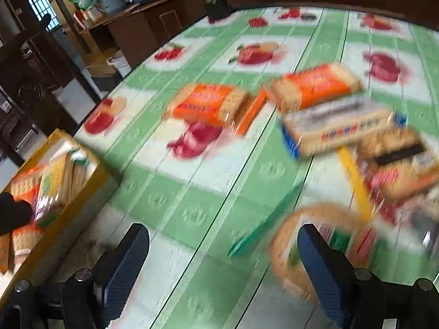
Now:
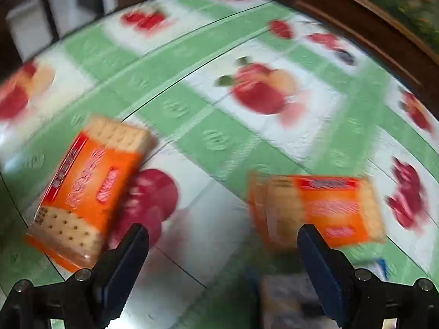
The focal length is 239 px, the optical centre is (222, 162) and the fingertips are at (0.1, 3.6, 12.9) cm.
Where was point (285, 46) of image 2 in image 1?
[264, 30]
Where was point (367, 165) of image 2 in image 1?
[342, 62]
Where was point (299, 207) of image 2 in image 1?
[292, 85]
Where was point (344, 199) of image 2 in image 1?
[320, 73]
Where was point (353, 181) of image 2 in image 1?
[324, 65]
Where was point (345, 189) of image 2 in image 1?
[318, 68]
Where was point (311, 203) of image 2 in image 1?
[299, 81]
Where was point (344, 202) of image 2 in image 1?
[320, 73]
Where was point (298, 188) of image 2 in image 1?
[288, 79]
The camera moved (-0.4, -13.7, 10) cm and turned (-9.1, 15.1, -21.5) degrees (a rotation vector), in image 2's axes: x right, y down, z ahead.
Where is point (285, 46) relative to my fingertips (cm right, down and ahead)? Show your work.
In image 1: (264, 30)
Lens distortion: too large to triangulate
Depth ≈ 28.8 cm
Right of the camera ≈ 8.5 cm
Down from the camera ≈ -15.7 cm
Offset = (right, down, depth) − fingertips = (8.5, -15.7, 28.8) − (0.1, 3.6, 12.9) = (8.4, -19.3, 15.9) cm
Between the fingers? no
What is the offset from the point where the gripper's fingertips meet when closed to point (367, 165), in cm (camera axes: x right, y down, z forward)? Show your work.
In image 1: (342, 62)
Lens distortion: too large to triangulate
Depth ≈ 21.1 cm
Right of the camera ≈ 14.8 cm
Down from the camera ≈ 0.3 cm
Offset = (right, down, depth) − fingertips = (14.8, 0.3, 21.1) − (0.1, 3.6, 12.9) = (14.7, -3.3, 8.2) cm
Between the fingers? no
